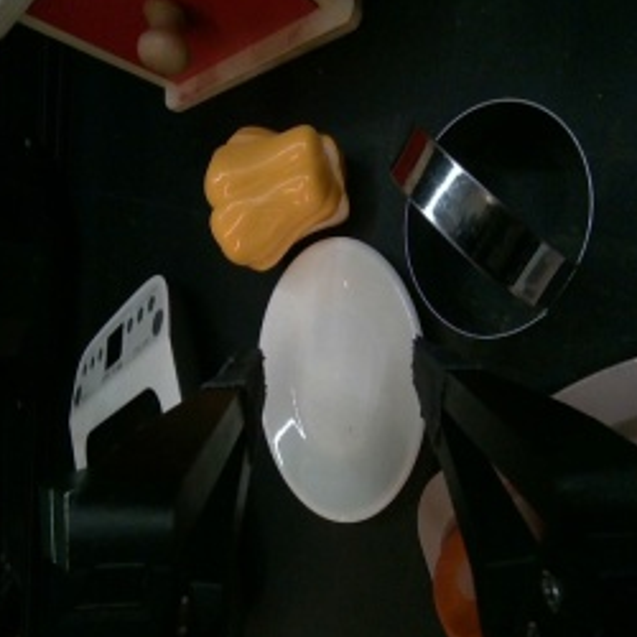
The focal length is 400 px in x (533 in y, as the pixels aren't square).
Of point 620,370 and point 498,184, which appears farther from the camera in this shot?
point 498,184

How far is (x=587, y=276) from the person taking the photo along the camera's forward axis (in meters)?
0.133

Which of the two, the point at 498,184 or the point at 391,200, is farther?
the point at 391,200

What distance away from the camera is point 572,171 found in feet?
0.436

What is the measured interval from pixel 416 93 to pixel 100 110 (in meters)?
0.296

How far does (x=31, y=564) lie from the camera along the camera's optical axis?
0.452 metres

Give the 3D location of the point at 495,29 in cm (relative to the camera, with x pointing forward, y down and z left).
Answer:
(14.9, -8.2, -6.7)

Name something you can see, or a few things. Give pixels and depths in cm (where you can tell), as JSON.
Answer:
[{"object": "yellow toy pepper", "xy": [273, 192], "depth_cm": 17.7}, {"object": "small plate", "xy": [347, 414], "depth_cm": 18.6}, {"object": "metal ring", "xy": [490, 210]}]

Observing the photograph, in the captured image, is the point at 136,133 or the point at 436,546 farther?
the point at 136,133

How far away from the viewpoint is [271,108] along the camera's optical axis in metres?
0.220

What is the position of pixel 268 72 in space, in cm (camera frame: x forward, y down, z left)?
(22.2, -10.3, 2.8)

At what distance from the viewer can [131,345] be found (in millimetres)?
257

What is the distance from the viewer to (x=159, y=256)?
29.0 centimetres

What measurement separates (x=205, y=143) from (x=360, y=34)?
11.8 centimetres

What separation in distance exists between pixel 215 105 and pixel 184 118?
32 millimetres

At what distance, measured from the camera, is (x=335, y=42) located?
0.638 feet

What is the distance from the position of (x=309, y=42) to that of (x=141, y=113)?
17.2cm

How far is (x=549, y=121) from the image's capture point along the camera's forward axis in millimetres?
131
